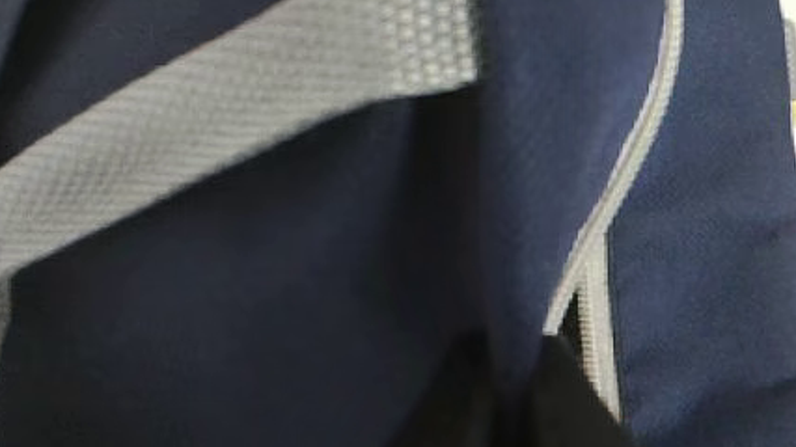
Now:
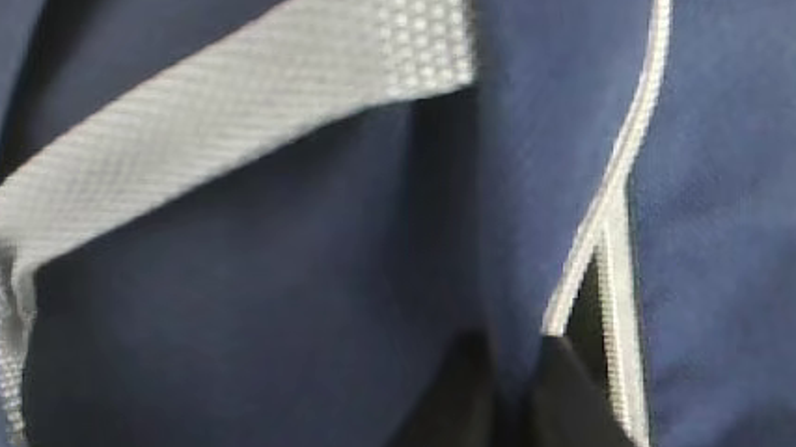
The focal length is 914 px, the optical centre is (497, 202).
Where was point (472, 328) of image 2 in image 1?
moved
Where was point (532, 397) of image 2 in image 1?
on the gripper
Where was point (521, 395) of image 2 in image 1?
on the gripper
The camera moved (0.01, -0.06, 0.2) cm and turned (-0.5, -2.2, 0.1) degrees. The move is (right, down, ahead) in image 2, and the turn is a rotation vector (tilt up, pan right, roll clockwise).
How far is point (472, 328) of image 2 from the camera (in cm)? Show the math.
Same point in image 1: it moved, so can't triangulate
Depth by eye ≈ 12.5 cm
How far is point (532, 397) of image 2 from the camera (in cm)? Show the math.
Same point in image 1: it moves with the camera, so can't triangulate
Depth by eye ≈ 10.0 cm
